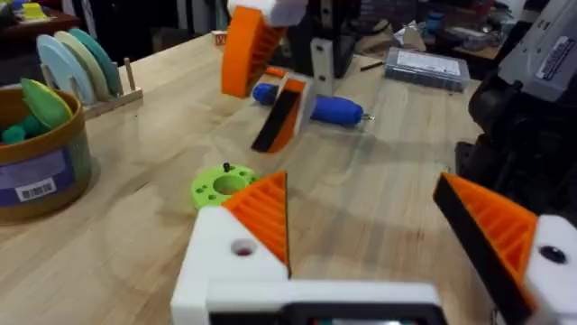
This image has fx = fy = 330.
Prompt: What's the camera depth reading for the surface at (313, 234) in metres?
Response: 0.377 m

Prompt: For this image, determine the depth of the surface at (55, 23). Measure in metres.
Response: 1.329 m

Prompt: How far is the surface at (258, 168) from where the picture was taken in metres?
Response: 0.468 m

